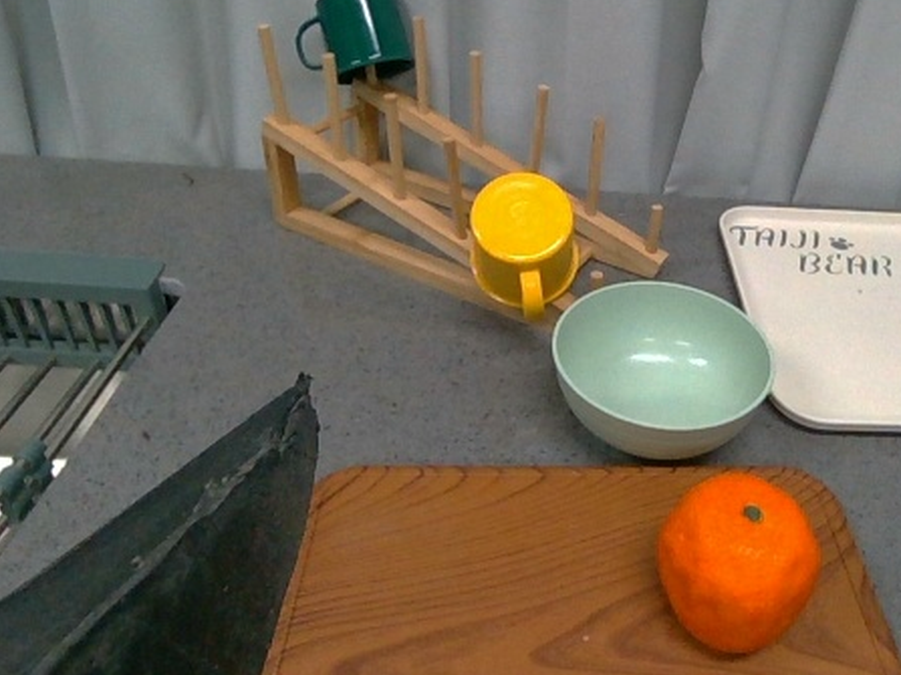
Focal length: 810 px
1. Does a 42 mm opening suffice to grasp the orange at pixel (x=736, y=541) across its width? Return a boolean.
false
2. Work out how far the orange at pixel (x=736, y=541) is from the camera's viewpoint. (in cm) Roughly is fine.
35 cm
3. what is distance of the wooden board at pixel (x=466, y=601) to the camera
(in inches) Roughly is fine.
16 in
